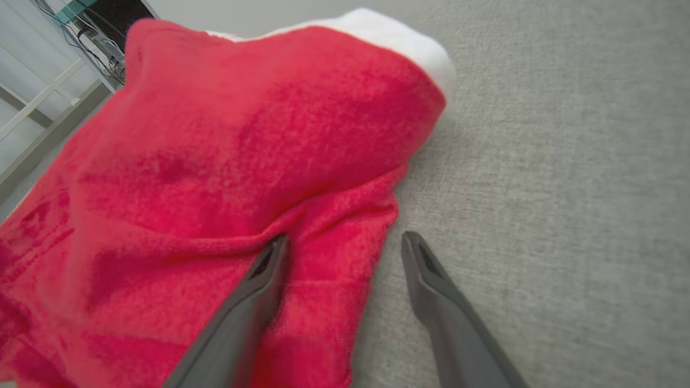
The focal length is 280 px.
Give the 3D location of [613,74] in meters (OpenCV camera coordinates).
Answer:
(0.101, -0.045, 0.104)

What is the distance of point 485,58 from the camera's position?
0.453 ft

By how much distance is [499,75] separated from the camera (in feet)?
0.415

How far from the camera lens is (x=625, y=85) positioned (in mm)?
100

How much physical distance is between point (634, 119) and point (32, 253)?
0.229 metres

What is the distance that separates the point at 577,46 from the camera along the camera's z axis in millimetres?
121

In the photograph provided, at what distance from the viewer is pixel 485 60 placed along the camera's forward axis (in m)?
0.137

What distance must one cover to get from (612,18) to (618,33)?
13mm

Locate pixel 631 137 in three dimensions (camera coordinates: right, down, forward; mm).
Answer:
(90, -18, 87)

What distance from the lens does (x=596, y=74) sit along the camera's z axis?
0.353 feet

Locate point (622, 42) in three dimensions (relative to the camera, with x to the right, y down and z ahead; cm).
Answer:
(11.3, -6.2, 11.3)

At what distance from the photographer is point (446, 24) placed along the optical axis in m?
0.174

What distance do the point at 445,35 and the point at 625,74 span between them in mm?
92

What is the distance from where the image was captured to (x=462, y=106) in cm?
12.4

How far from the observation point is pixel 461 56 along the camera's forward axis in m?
0.147
